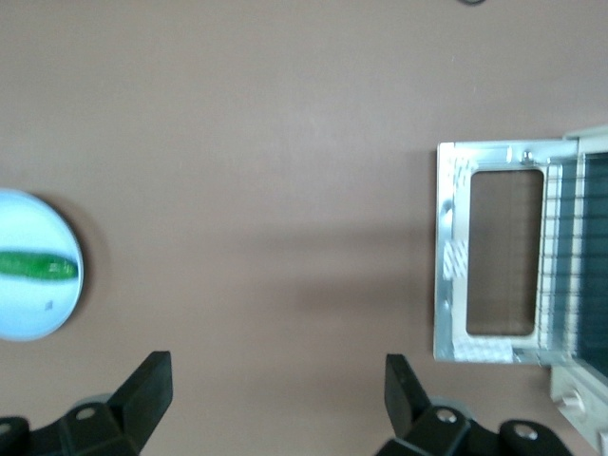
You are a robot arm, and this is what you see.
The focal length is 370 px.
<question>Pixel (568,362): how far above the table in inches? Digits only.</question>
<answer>2.4</answer>
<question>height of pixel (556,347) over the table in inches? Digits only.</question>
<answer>1.7</answer>
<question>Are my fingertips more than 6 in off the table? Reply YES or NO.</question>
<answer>YES.</answer>
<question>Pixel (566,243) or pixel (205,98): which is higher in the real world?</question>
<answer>pixel (566,243)</answer>
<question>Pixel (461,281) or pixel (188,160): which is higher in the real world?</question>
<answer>pixel (461,281)</answer>
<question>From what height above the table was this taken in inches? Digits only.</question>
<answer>20.6</answer>
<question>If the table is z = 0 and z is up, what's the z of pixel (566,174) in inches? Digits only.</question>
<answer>1.6</answer>
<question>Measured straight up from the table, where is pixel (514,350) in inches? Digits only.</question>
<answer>1.6</answer>
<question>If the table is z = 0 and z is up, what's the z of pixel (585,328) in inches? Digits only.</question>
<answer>1.8</answer>
